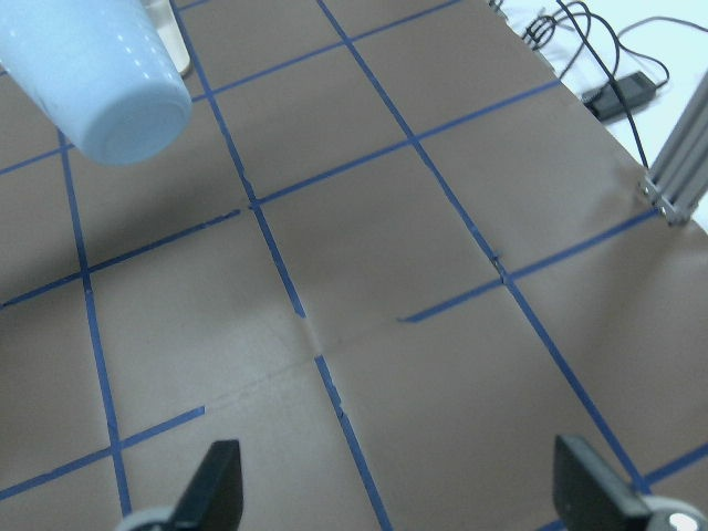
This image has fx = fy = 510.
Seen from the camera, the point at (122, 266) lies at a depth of 67cm.
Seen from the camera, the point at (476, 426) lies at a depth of 53cm.
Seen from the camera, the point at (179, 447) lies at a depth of 55cm.
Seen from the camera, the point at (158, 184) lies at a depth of 73cm.
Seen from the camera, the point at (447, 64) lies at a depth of 79cm.
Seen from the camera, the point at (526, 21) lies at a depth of 89cm.
